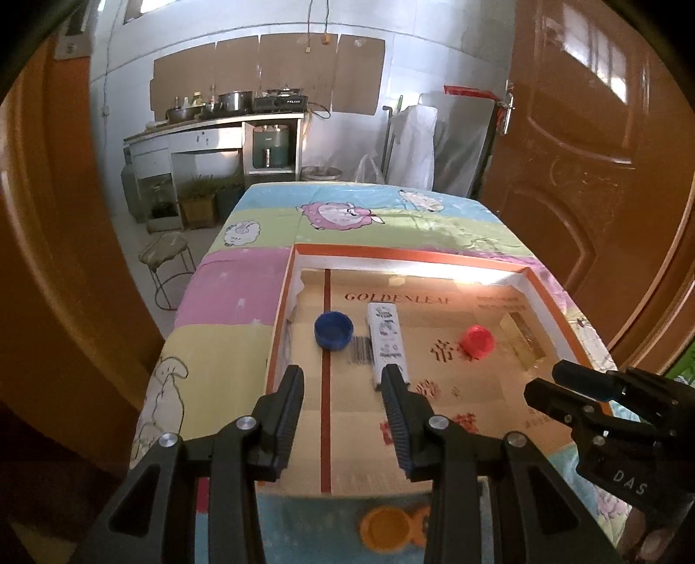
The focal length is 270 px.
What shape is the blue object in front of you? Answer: The blue object is round.
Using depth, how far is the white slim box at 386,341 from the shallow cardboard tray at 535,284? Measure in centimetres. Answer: 22.8 centimeters
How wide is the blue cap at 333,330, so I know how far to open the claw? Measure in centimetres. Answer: 3.1 centimeters
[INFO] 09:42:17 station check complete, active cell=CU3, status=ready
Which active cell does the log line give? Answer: The log gives the active cell as CU3.
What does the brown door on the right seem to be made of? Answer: Varnished wood
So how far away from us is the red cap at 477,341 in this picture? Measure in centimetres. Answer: 21.0 centimeters
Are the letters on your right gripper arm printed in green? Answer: No, they're white.
